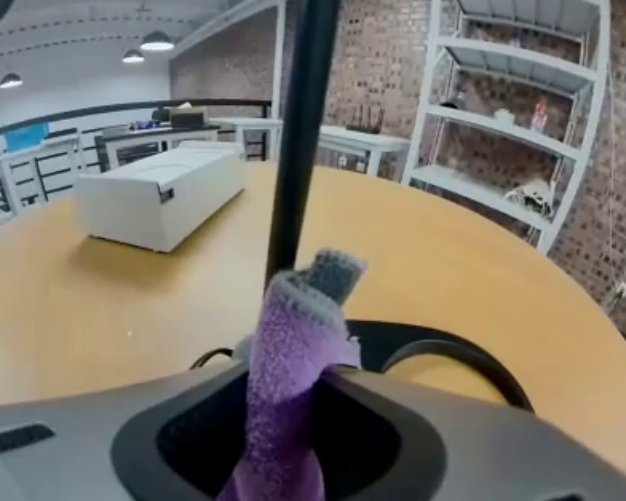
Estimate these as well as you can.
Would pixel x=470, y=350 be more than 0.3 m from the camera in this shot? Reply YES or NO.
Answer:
NO
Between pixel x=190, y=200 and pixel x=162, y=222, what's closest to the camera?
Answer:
pixel x=162, y=222
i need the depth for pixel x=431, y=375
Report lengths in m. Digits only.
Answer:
0.157
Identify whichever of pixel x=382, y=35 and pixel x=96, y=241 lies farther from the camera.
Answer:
pixel x=382, y=35
